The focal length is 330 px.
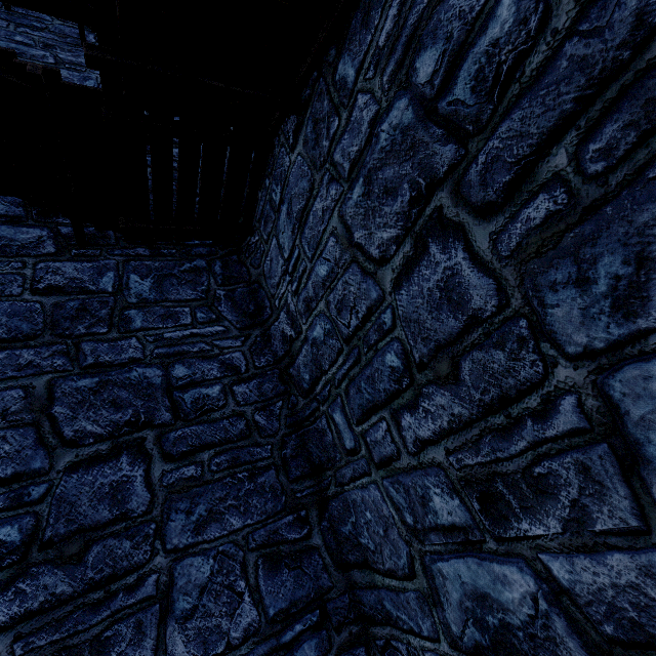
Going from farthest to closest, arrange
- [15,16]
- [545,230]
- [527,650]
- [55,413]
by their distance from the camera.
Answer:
[15,16] → [55,413] → [527,650] → [545,230]

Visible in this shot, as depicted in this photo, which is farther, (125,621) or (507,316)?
(125,621)

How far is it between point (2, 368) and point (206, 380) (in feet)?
6.54

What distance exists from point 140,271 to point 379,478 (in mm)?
4131

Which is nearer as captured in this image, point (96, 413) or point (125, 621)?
point (125, 621)

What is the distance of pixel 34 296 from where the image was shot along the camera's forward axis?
3.90 meters

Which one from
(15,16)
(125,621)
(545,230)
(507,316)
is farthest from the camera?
(15,16)

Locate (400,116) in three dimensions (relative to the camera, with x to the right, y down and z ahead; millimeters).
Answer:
(485, -1420, 2201)

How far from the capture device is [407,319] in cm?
237

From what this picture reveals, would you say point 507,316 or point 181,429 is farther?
point 181,429

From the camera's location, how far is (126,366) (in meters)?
3.85

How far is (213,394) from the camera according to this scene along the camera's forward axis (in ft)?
13.2

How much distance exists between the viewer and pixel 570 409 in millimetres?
1518

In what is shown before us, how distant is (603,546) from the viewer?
1.47 meters

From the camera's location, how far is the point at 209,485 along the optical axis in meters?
3.49

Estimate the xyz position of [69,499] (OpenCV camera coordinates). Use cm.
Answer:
(-238, 158, 302)

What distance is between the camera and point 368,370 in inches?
112

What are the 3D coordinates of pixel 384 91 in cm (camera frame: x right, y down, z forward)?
(40, -165, 230)

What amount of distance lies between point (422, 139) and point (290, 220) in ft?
6.76

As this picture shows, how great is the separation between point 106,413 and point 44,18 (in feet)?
31.1

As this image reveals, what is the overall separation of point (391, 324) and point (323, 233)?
127 cm

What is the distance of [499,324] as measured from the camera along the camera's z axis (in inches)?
69.6

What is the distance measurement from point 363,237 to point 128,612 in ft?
12.2
